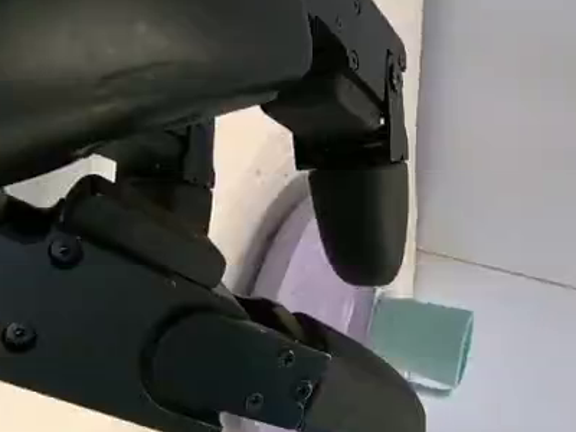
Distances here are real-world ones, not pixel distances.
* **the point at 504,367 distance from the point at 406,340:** 0.243 metres
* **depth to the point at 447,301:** 0.725 metres
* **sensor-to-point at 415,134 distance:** 0.631 metres
